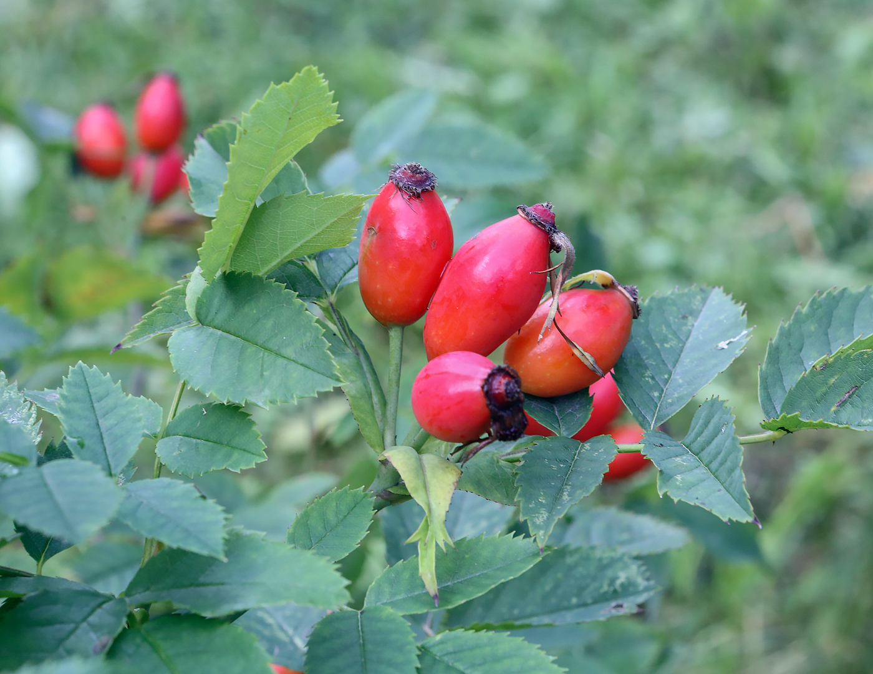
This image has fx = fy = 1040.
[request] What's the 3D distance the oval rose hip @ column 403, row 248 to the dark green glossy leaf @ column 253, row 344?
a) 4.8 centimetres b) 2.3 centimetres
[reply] b)
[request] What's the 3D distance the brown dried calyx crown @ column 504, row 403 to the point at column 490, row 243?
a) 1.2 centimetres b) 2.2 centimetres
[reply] b)
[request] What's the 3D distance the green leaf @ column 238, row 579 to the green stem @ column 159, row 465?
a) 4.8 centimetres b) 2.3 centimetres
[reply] b)
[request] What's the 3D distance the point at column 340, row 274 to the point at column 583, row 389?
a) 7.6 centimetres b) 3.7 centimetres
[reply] b)
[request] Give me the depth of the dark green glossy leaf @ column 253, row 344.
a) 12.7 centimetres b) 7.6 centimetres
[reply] a)
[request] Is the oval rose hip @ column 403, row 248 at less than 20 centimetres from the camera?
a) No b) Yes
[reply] b)
